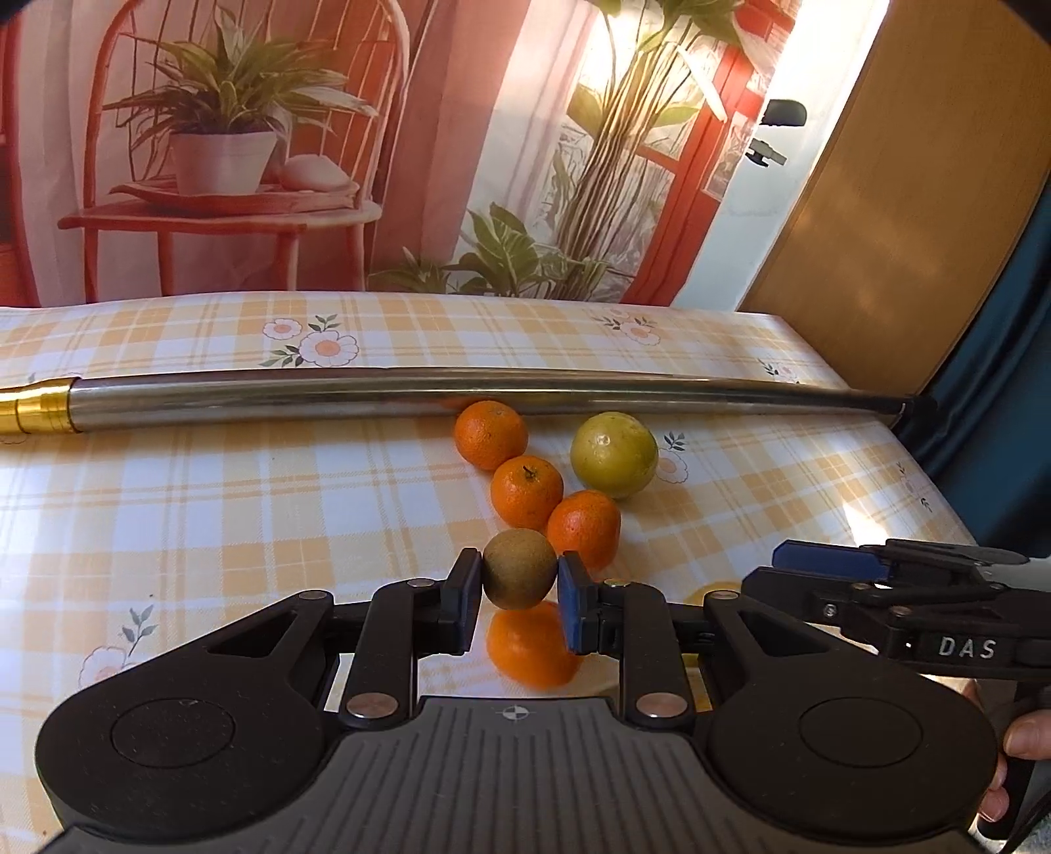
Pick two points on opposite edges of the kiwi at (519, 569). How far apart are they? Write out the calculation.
Real size ~ 2.3 cm
Opposite edges: (519, 529), (519, 609)
Size in pixels = 609 - 529 = 80 px
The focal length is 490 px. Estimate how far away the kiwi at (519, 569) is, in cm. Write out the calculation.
Depth = focal length * real size / size in pixels = 490 * 2.3 / 80 = 14.1 cm
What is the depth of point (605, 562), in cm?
21.4
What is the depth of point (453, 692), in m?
0.172
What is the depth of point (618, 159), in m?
0.584
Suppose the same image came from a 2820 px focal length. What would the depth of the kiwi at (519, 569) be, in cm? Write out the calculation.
Depth = focal length * real size / size in pixels = 2820 * 2.3 / 80 = 81.1 cm
